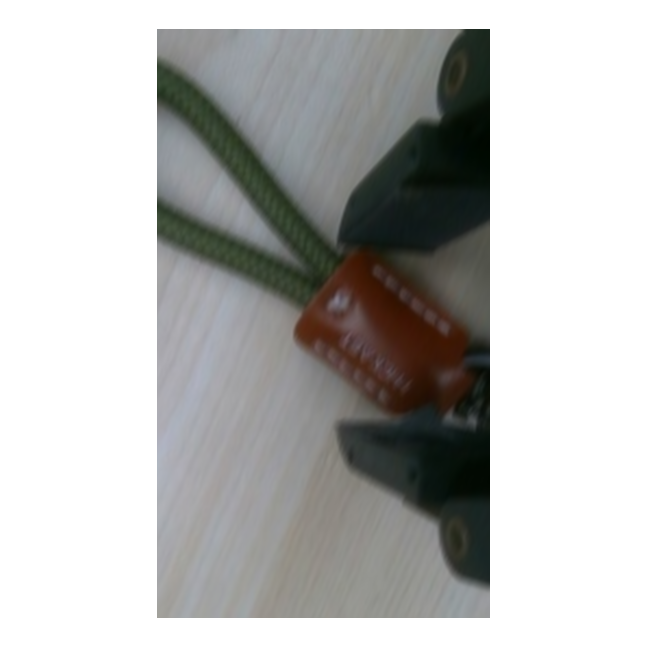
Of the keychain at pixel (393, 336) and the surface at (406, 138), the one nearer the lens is the surface at (406, 138).
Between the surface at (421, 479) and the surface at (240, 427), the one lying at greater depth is the surface at (240, 427).
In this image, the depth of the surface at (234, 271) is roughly 10.7 centimetres.
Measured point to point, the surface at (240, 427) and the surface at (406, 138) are 7.4 centimetres apart.
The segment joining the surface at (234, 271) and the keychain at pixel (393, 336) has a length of 3.8 centimetres.
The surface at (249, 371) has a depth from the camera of 11.3 centimetres.
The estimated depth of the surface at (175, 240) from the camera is 10.5 centimetres.
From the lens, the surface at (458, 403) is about 10.7 centimetres away.
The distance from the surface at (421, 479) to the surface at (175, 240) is 7.2 centimetres.
